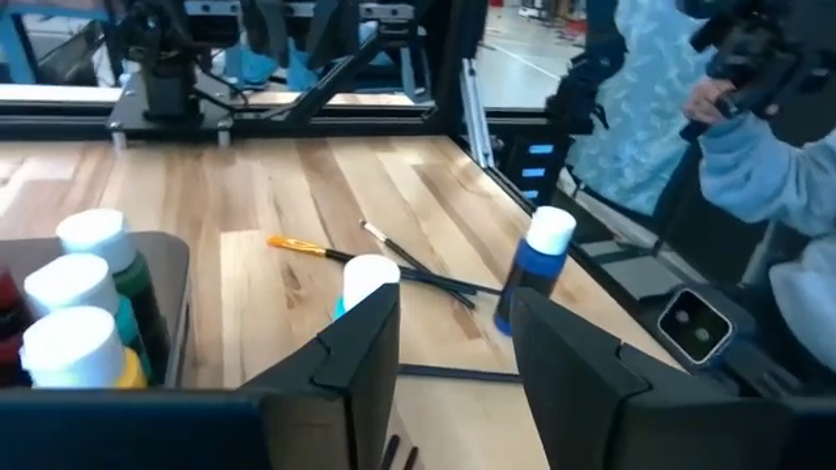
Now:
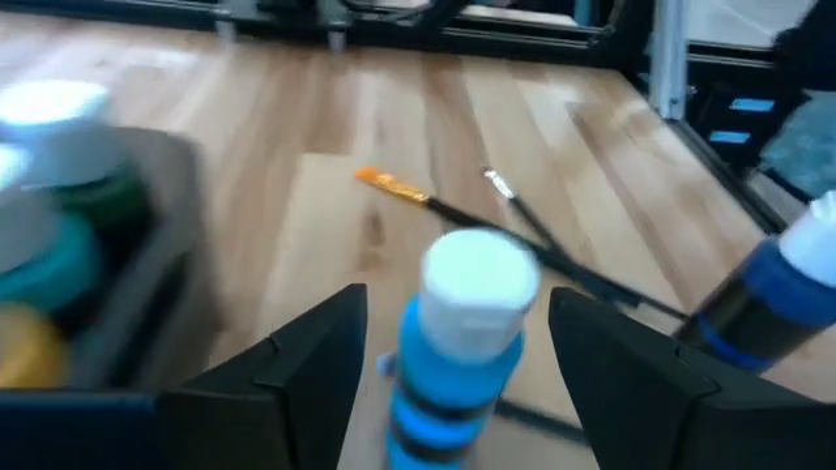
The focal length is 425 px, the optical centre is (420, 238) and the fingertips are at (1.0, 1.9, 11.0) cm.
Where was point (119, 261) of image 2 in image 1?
[147, 318]
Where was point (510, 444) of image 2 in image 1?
[411, 389]
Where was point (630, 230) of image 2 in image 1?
[469, 250]
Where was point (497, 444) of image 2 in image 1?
[403, 391]
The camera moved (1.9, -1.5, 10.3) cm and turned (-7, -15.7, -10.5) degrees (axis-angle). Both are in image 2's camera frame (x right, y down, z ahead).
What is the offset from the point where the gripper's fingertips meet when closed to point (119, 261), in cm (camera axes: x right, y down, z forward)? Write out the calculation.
Same point in image 1: (147, 318)
Lens distortion: small
Corrected for the turn = (147, 318) rotated by (7, 15.7, 10.5) degrees = (287, 224)
Parallax in x = 287 - 119 = 168 px
Pixels from centre = 287 - 420 = -133 px
Depth = (focal length × move right - pixels from centre × move ahead) / parallax = (425 × 1.9 - (-133) × 10.3) / 168 = (807.5 - (-1369.9)) / 168 = 2177.4 / 168 = 13.0 cm
Right of the camera = (x - centre x) × depth / focal length = (119 - 420) × 13.0 / 425 = -9.2 cm
Down from the camera = (y - centre y) × depth / focal length = (261 - 238) × 13.0 / 425 = 0.7 cm
From the fingertips = (right, down, depth) - fingertips = (-9.2, 0.7, 13.0) - (1.0, 1.9, 11.0) = (-10.2, -1.2, 2.0) cm
Is that point where the fingertips would close? no
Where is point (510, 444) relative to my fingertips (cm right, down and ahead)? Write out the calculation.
Same point in image 1: (411, 389)
Lens distortion: small
Corrected for the turn = (411, 389) rotated by (7, 15.7, 10.5) degrees = (505, 342)
Parallax in y = 342 - 444 = -102 px
Pixels from centre = 342 - 238 = 104 px
Depth = (focal length × move down - pixels from centre × move ahead) / parallax = (425 × (-1.5) - 104 × 10.3) / (-102) = (-637.5 - 1071.2) / (-102) = -1708.7 / (-102) = 16.8 cm
Right of the camera = (x - centre x) × depth / focal length = (510 - 420) × 16.8 / 425 = 3.6 cm
Down from the camera = (y - centre y) × depth / focal length = (444 - 238) × 16.8 / 425 = 8.1 cm
From the fingertips = (right, down, depth) - fingertips = (3.6, 8.1, 16.8) - (1.0, 1.9, 11.0) = (2.6, 6.2, 5.8) cm
Is that point where the fingertips would close? no
